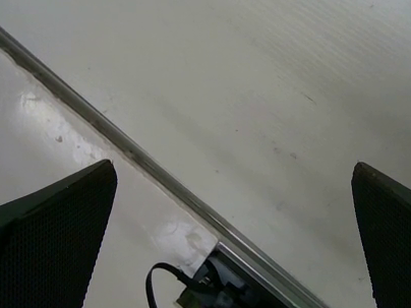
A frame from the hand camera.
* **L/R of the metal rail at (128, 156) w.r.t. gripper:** left
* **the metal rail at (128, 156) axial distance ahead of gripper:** 15.7 cm
